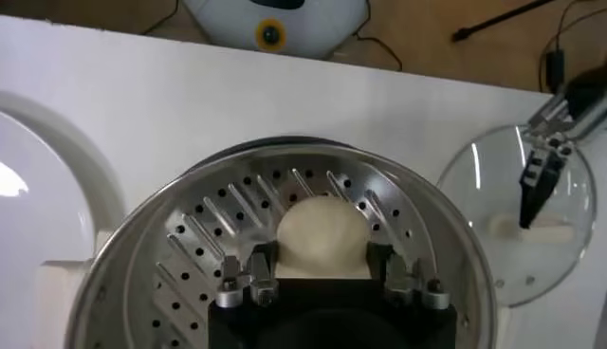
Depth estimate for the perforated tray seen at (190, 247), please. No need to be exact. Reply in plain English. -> The perforated tray seen at (190, 247) sits about 25 cm away.
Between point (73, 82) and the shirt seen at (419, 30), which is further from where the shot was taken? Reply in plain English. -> No shirt in view, so I can't say.
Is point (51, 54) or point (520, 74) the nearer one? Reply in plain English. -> point (51, 54)
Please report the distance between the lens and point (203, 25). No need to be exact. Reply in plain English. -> Depth: 83 cm.
